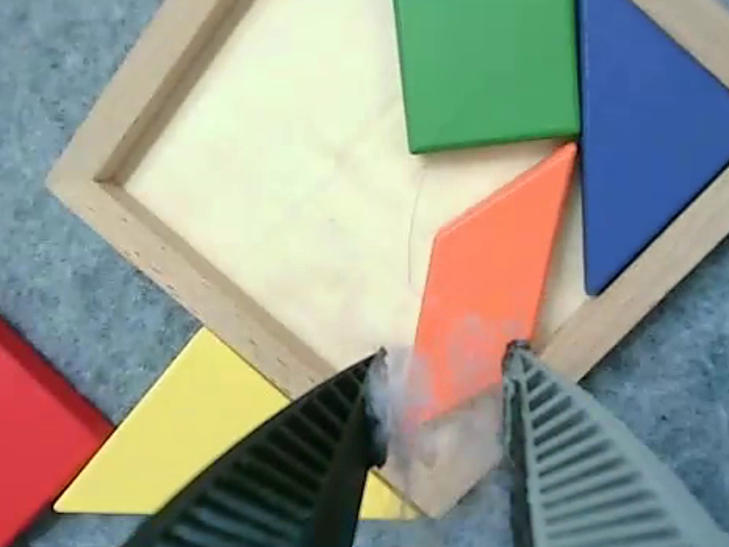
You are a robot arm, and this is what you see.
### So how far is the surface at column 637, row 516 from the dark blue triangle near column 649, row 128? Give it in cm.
7.8 cm

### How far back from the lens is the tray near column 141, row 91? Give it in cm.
15.5 cm

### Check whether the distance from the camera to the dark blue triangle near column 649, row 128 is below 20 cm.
yes

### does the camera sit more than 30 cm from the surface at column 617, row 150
no

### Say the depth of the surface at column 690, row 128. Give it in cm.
13.1 cm

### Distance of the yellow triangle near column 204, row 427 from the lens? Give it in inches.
6.7 in

